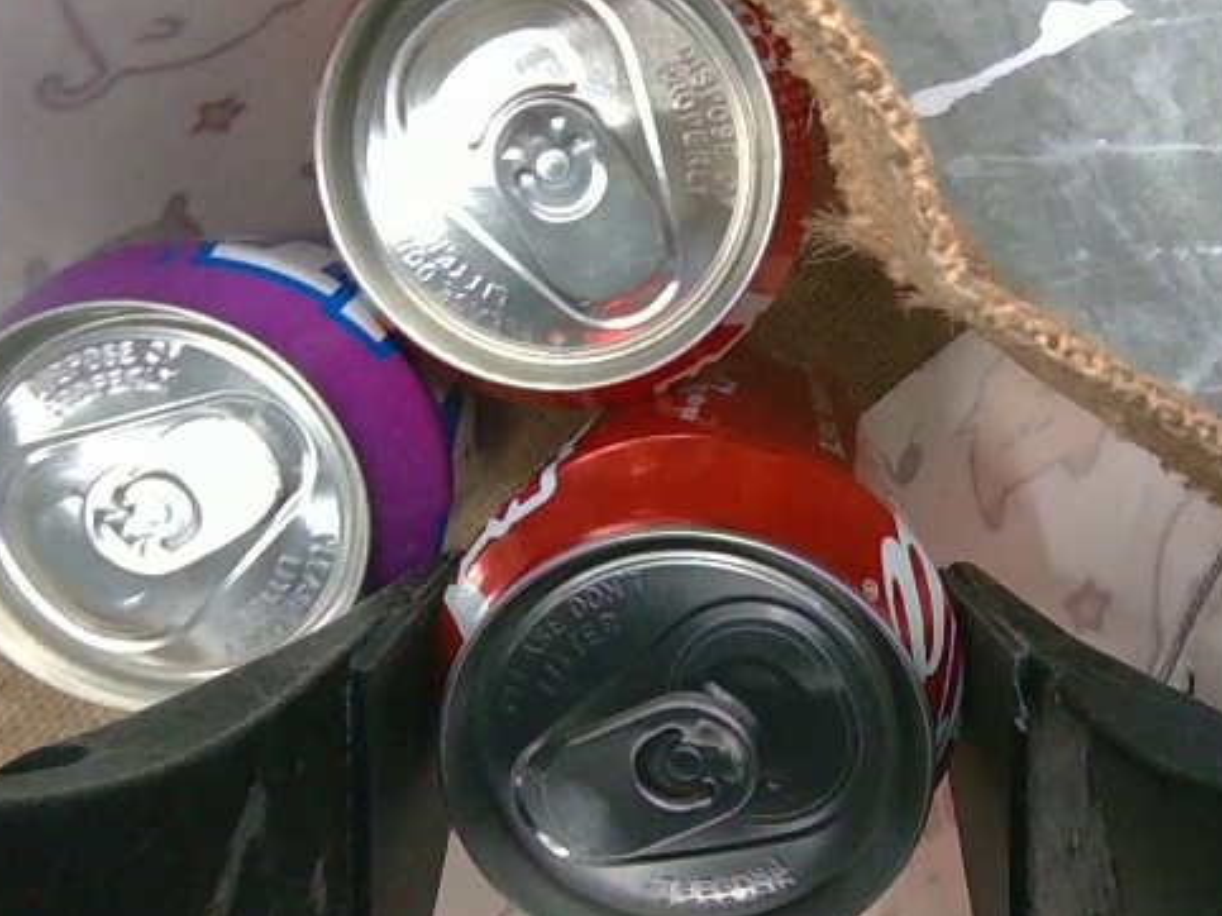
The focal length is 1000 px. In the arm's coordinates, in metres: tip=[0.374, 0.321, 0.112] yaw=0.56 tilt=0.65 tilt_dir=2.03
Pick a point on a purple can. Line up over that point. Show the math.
Purple can: pixel (137, 502)
Spot straight below the gripper: (729, 568)
Gap right in the image: about -0.074 m
Gap up in the image: about 0.017 m
Image right, in the arm's axes = (cos(yaw), sin(yaw)) = (cos(0.56), sin(0.56)) = (0.847, 0.531)
Image up, in the arm's axes = (-sin(yaw), cos(yaw)) = (-0.531, 0.847)
Move = gap right * image right + gap up * image up = -0.074 * (0.847, 0.531) + 0.017 * (-0.531, 0.847) = (-0.072, -0.025) m
Target = tip + move = (0.374, 0.321) + (-0.072, -0.025) = (0.302, 0.296) m
Distance to move = sqrt((-0.072)^2 + (-0.025)^2) = 0.076 m
Lined up to begin with (within 0.02 m)? 0.076 >= 0.02, so no
